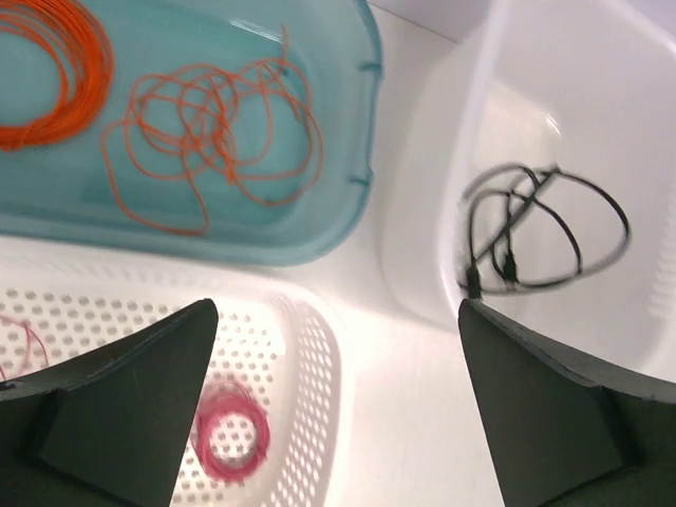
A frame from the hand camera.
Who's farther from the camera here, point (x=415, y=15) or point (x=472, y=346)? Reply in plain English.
Ranking point (x=415, y=15) and point (x=472, y=346) by depth, the farther comes out as point (x=415, y=15).
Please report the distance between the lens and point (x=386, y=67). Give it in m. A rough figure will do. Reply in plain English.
In this image, the depth of point (x=386, y=67) is roughly 0.45 m.
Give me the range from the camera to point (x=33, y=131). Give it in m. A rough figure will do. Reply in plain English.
From the viewpoint of this photo, point (x=33, y=131) is 0.32 m away.
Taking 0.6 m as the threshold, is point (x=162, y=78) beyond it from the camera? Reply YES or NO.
NO.
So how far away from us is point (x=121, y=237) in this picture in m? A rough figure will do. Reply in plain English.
The distance between the camera and point (x=121, y=237) comes out to 0.28 m.
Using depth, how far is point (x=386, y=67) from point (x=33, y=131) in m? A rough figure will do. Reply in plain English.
Point (x=33, y=131) lies at a distance from point (x=386, y=67) of about 0.33 m.
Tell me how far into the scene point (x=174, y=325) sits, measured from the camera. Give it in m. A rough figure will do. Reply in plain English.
The image puts point (x=174, y=325) at a depth of 0.11 m.
